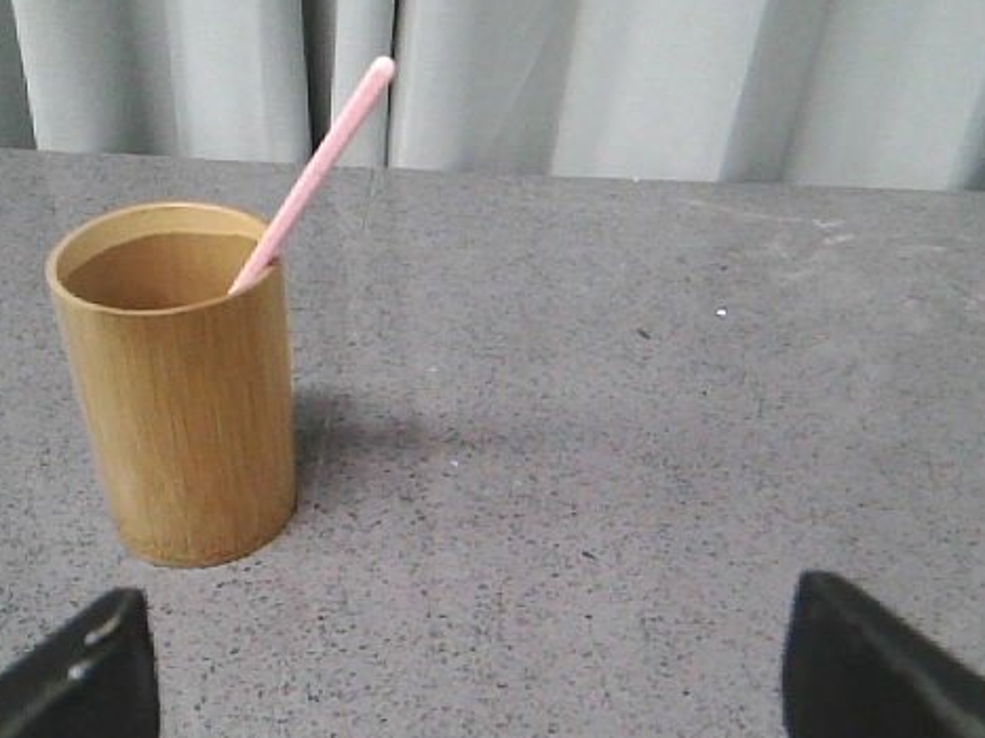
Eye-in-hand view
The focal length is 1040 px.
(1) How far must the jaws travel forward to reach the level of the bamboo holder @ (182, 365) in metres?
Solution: Approximately 0.242 metres.
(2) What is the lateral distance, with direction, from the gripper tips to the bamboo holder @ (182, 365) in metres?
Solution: Left by 0.104 metres.
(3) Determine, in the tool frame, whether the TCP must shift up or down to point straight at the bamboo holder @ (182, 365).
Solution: Down.
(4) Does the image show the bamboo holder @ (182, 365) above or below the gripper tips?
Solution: Above.
